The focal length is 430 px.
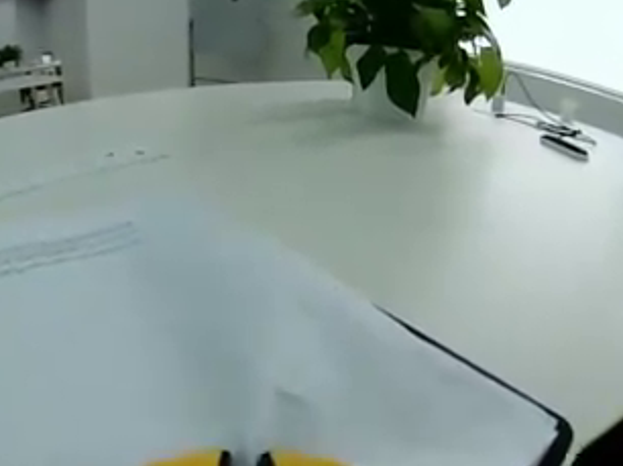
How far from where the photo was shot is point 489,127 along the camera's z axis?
2.689 ft

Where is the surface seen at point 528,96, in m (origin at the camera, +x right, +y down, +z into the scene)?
(1.133, -0.700, 1.930)

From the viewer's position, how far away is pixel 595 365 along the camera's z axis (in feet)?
0.580

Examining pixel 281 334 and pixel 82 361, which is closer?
pixel 82 361

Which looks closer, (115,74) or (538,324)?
(538,324)

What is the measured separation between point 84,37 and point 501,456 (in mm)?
2779

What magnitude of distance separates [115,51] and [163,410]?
2733 millimetres

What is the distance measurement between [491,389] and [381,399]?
4.5cm

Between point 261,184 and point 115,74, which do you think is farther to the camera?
point 115,74

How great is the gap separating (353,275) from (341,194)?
0.129 meters

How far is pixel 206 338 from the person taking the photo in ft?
0.536

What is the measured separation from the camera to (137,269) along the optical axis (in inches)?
8.04

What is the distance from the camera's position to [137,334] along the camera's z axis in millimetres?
160

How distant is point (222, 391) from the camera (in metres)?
0.139

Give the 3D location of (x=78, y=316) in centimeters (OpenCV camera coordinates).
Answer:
(-10.1, 3.6, 16.5)

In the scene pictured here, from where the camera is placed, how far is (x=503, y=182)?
1.469 feet

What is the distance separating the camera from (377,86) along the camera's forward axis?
666 mm

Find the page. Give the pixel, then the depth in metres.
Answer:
(100, 361), 0.144 metres
